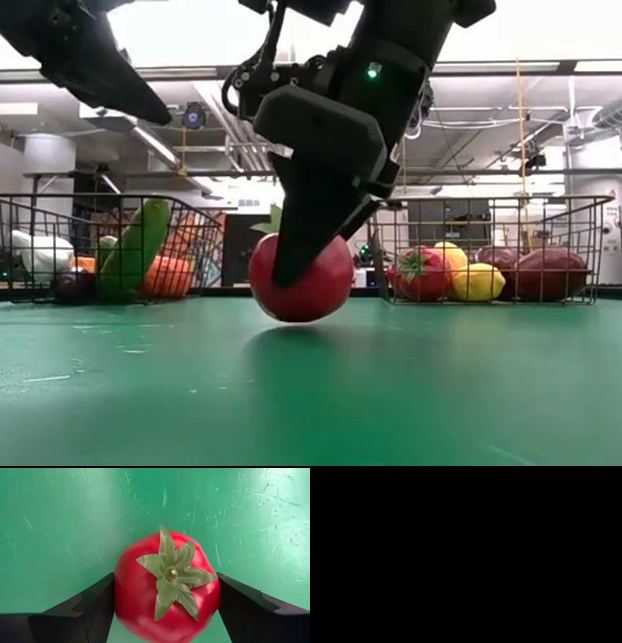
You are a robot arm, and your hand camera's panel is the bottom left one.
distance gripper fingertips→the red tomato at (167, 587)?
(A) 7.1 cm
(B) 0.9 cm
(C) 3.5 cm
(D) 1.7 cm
C

